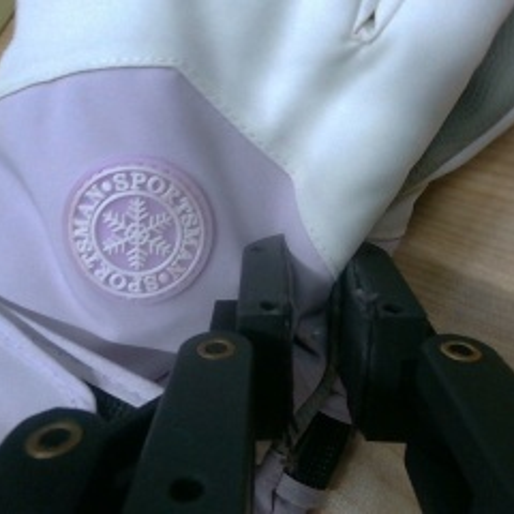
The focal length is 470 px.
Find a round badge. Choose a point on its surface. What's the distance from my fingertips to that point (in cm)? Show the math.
Where the fingertips would meet: at (301, 283), depth ≈ 11.2 cm
Round badge: at (138, 215), depth ≈ 8.7 cm
Forward = object depth − fingertip depth = 8.7 − 11.2 = -2.5 cm
Right of the fingertips ≈ -3.3 cm
Down from the fingertips ≈ -1.4 cm
Total distance = √(forward² + right² + down²) = √((-2.5)² + (-3.3)² + (-1.4)²) = 4.4 cm
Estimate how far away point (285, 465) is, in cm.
9.4
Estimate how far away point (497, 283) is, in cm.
11.8
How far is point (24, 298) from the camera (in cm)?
9.0
